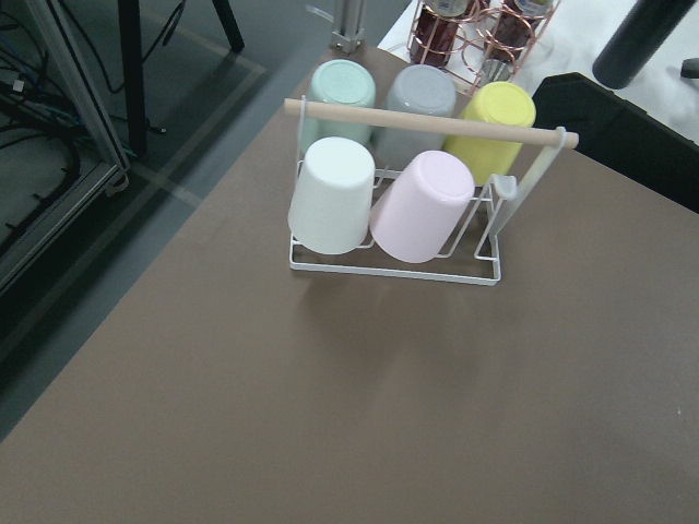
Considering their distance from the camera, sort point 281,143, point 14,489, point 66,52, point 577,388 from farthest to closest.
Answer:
1. point 66,52
2. point 281,143
3. point 577,388
4. point 14,489

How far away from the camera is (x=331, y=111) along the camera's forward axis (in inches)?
16.03

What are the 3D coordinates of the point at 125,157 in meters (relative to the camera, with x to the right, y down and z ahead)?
(-0.615, -0.293, 1.388)

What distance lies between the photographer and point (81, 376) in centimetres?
46.2

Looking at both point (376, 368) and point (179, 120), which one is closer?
point (376, 368)

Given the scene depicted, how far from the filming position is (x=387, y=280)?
0.544 metres

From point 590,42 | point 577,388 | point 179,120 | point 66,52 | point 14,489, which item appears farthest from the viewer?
point 179,120

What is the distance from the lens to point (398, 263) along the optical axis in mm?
554

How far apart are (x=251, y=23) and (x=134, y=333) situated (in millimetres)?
1652

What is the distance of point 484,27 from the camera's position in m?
0.819

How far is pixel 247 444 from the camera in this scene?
1.499 feet

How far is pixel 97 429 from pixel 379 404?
254mm

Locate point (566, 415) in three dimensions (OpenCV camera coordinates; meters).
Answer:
(0.216, 0.151, 0.508)

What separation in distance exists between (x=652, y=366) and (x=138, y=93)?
4.449 feet

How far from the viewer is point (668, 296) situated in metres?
0.583

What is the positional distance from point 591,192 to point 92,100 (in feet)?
3.531

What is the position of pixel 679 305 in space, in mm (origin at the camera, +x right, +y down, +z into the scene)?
(378, 46, 580)

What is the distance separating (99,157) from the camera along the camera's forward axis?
4.476ft

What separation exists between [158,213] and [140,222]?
56 mm

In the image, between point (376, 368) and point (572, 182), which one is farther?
point (572, 182)

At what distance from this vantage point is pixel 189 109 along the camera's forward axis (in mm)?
1641

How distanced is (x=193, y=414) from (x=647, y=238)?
0.550 meters

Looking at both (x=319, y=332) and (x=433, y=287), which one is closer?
(x=319, y=332)
